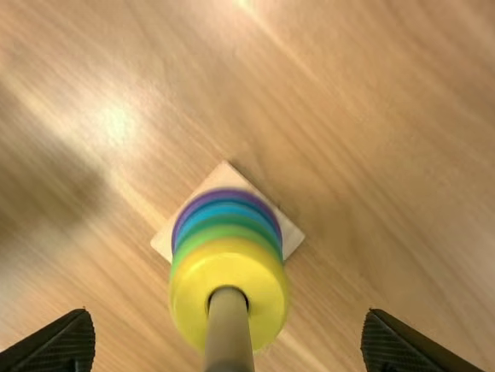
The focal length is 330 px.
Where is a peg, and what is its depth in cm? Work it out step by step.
Position in the image: (230, 351)
Endpoints: (205, 348), (251, 348)
Size in the image = 251 − 205 = 46 px
Real size ≈ 1.4 cm
Depth = focal length × real size / size in the image = 330 × 1.4 / 46 = 10.0 cm
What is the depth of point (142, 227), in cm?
26.6
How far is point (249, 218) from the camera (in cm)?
18.3
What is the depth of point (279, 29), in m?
0.24
